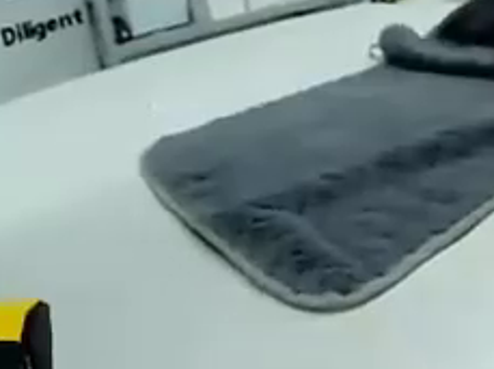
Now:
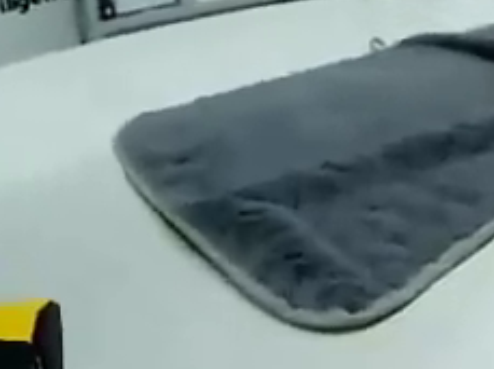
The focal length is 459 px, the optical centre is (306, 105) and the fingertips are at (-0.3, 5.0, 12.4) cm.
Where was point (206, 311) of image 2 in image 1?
[222, 306]
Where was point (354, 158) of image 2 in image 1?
[350, 168]
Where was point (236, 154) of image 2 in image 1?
[247, 170]
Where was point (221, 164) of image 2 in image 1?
[236, 179]
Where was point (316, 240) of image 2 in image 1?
[316, 239]
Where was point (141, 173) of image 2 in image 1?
[168, 190]
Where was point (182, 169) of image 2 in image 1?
[203, 185]
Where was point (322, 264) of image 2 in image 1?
[320, 258]
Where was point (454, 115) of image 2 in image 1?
[443, 123]
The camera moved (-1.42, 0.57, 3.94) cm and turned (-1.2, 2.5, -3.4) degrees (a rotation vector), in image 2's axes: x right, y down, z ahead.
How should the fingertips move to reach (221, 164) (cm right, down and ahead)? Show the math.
Same point in image 1: (236, 179)
Lens distortion: small
With the camera's turn undone = (236, 179) rotated by (1.2, -2.5, 3.4) degrees = (212, 165)
Disparity in x = 212 - 221 = -9 px, too small to triangulate
Depth ≈ 29.6 cm
Right of the camera = (x - centre x) * depth / focal length = (221 - 306) * 29.6 / 459 = -5.5 cm
Down from the camera = (y - centre y) * depth / focal length = (164 - 105) * 29.6 / 459 = 3.8 cm
From the fingertips = (right, down, depth) - fingertips = (-5.5, 3.8, 29.6) - (-0.3, 5.0, 12.4) = (-5.2, -1.2, 17.2) cm
Between the fingers? no
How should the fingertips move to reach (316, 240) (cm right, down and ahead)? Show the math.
Same point in image 1: (316, 239)
Lens distortion: small
With the camera's turn undone = (316, 239) rotated by (1.2, -2.5, 3.4) degrees = (288, 228)
Disparity in x = 288 - 316 = -28 px
Pixels from centre = 288 - 306 = -18 px
Depth = (focal length * move right - pixels from centre * move ahead) / disparity = (459 * (-1.42) - (-18) * 3.94) / (-28) = (-651.78 - (-70.92)) / (-28) = -580.86 / (-28) = 20.7 cm
Right of the camera ≈ 0.4 cm
Down from the camera ≈ 6.3 cm
From the fingertips = (right, down, depth) - fingertips = (0.4, 6.3, 20.7) - (-0.3, 5.0, 12.4) = (0.7, 1.3, 8.3) cm
Between the fingers? no
